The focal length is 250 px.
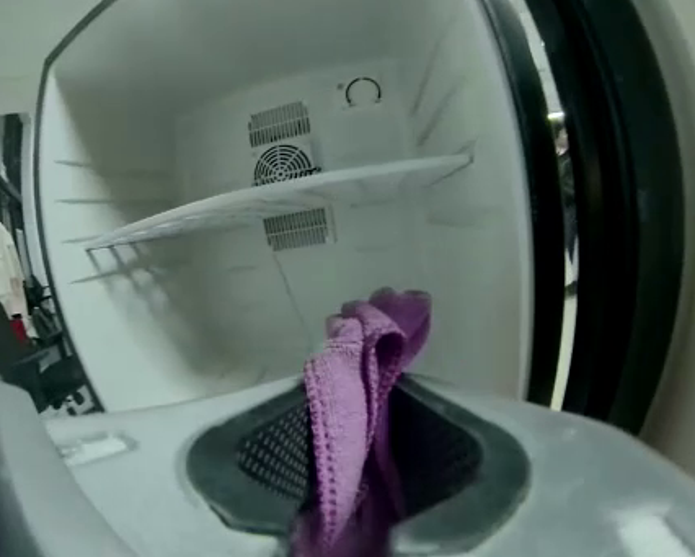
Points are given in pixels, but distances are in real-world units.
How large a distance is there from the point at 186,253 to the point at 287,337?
0.643 ft

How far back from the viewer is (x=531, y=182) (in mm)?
81

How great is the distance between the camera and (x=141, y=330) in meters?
0.250

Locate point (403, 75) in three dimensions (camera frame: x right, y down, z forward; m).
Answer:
(0.061, -0.227, 0.219)

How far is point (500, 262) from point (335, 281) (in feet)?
0.781

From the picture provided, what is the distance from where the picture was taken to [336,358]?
87 millimetres

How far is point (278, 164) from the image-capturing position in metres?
0.294

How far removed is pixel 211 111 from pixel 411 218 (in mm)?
330

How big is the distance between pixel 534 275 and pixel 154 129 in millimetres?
444

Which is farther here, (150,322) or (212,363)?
(212,363)

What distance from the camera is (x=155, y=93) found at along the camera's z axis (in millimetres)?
226

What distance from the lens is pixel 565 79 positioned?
4.8cm

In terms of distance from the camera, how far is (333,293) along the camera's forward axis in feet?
1.116

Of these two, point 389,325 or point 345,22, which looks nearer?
point 389,325

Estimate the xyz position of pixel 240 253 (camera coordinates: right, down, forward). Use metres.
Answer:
(-0.155, -0.033, 0.343)

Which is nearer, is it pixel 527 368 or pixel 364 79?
pixel 527 368

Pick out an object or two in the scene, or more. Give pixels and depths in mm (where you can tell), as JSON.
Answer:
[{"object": "round vent", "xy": [276, 165], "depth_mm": 296}, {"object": "wire shelf", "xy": [279, 201]}, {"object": "open fridge", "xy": [165, 155], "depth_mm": 291}]

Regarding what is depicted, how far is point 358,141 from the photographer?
0.917 ft
